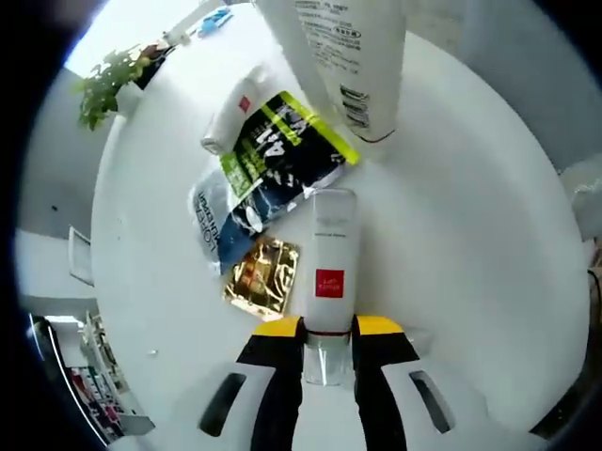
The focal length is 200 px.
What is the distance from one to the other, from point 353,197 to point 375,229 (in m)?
0.035

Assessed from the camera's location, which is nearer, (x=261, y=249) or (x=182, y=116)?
(x=261, y=249)

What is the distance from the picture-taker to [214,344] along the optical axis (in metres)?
0.160

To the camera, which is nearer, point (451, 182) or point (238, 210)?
point (451, 182)

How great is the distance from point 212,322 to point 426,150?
246 millimetres

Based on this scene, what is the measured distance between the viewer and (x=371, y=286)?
0.130 m

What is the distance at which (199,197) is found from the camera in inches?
7.09

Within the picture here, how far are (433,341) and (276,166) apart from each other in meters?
0.184

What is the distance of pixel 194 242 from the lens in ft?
0.583

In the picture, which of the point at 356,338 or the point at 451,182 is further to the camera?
the point at 451,182

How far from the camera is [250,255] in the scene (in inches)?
6.06

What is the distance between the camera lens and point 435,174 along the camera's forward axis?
0.125 m

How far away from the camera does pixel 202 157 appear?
0.190 metres

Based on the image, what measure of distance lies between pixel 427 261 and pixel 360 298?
0.053 metres

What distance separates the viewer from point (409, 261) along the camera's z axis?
0.125 metres

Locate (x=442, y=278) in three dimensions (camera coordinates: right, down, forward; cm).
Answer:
(8.5, 3.3, 11.7)

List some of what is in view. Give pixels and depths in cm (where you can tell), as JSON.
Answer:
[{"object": "red square label", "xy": [329, 284], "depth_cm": 10.4}, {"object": "green-and-black sachet", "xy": [281, 151], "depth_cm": 15.5}, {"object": "round white table", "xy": [470, 281], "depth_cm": 11.0}, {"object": "potted plant", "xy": [109, 81]}, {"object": "blue sachet", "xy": [217, 225], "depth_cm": 16.7}, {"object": "tall white tube", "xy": [348, 56]}]

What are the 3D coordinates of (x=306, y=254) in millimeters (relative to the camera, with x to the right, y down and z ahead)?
(-10, 17, 144)
